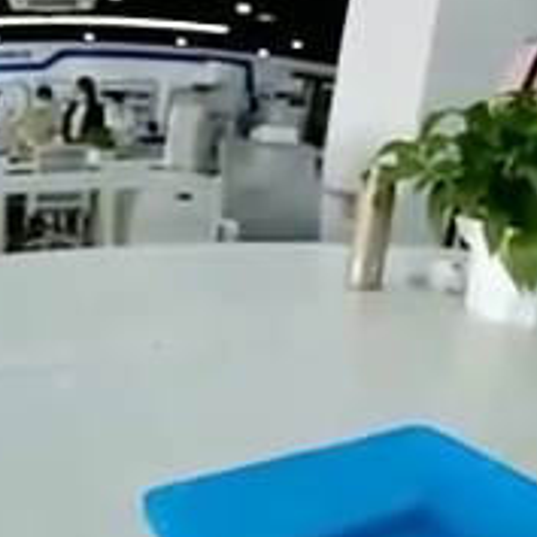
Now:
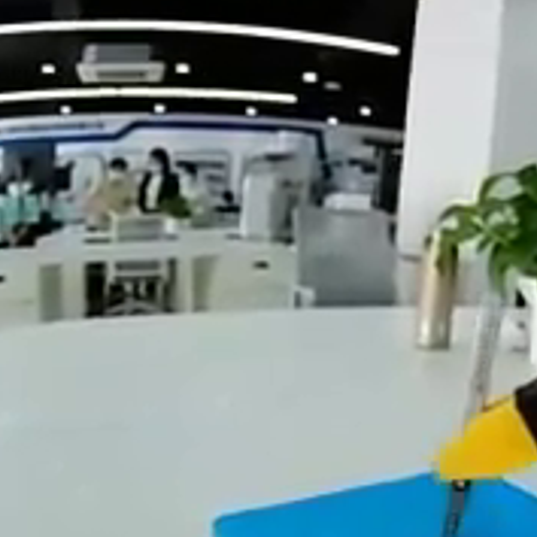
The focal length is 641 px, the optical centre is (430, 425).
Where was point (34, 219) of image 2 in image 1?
out of view
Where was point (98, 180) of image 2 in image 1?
[22, 109]
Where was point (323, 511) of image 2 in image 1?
[266, 481]
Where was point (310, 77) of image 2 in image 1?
[244, 8]
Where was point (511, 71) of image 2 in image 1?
[452, 10]
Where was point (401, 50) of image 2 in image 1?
out of view
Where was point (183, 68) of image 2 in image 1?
out of view
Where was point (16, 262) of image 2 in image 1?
out of view
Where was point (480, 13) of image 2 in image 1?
out of view
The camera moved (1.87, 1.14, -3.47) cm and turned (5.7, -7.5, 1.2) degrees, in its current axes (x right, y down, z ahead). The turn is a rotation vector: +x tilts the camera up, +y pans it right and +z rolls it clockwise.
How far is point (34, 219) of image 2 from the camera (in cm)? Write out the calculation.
In image 1: out of view, so can't triangulate
Depth by eye ≈ 424.4 cm
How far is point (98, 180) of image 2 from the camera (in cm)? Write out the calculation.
In image 1: (22, 109)
Lens distortion: too large to triangulate
Depth by eye ≈ 446.6 cm
